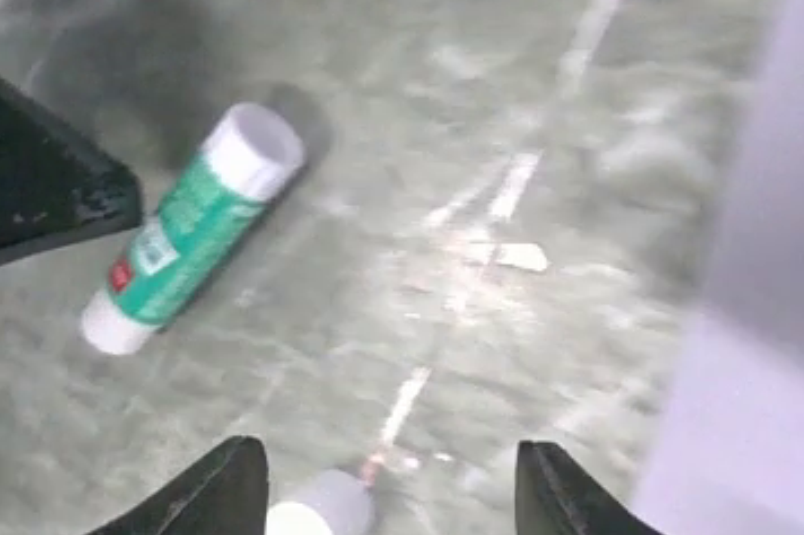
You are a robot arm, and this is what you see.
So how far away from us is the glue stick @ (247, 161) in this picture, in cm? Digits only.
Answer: 21.5
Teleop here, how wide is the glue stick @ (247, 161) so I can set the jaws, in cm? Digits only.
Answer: 1.8
